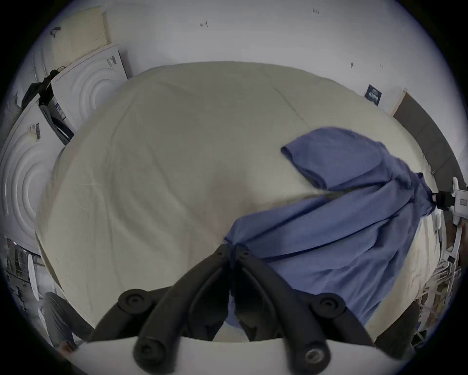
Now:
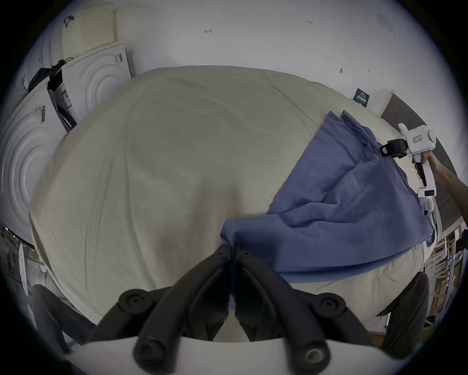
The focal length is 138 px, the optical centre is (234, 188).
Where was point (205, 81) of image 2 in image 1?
[196, 86]
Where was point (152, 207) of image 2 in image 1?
[131, 263]
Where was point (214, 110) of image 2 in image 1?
[196, 133]
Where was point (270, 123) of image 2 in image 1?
[261, 150]
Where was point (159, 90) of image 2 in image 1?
[146, 101]
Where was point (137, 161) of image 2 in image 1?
[116, 205]
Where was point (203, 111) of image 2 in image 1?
[183, 136]
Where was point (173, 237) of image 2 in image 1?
hidden
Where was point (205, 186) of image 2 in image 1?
[176, 249]
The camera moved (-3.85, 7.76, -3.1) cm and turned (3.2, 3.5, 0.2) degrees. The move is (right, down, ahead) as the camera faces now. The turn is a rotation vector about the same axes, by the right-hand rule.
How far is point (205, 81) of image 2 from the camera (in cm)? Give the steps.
Match in image 1: (196, 86)
Lens distortion: too large to triangulate
Depth ~ 37.5 cm
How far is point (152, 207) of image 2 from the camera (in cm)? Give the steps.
Match in image 1: (131, 263)
Lens distortion: too large to triangulate
Depth ~ 14.1 cm
